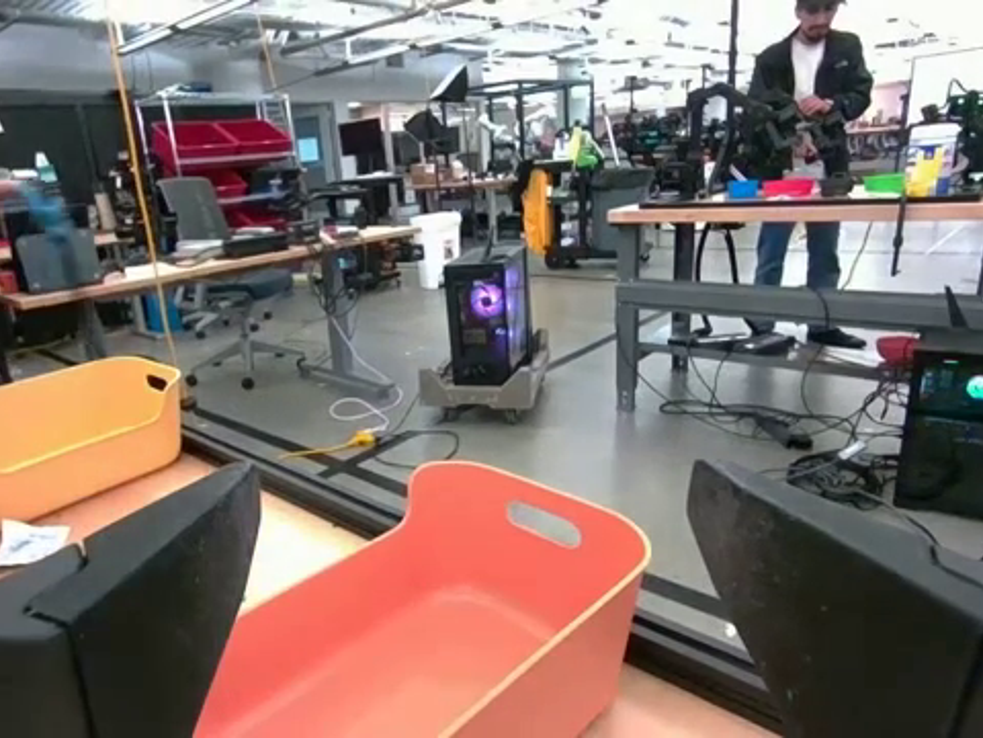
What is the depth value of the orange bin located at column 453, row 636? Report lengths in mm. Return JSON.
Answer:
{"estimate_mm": 350}
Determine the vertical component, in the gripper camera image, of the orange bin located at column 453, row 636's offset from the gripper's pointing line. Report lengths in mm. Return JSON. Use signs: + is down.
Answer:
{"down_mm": 197}
